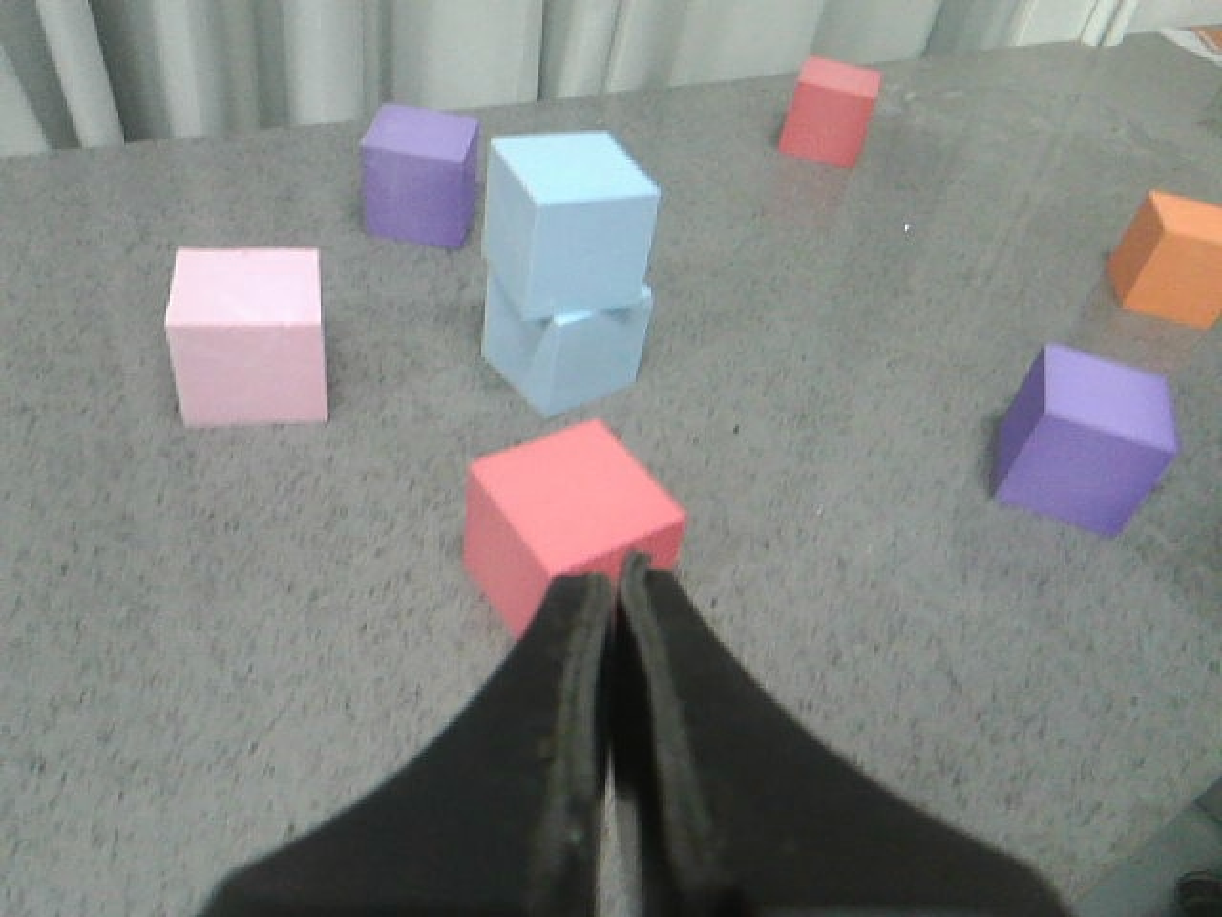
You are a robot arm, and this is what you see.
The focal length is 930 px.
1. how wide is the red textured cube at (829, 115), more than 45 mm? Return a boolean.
true
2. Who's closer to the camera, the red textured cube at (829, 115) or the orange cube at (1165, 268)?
the orange cube
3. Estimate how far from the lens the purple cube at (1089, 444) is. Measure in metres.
~0.437 m
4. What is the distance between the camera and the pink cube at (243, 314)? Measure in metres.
~0.404 m
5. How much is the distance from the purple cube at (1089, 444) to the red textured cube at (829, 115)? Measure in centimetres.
~38.5 cm
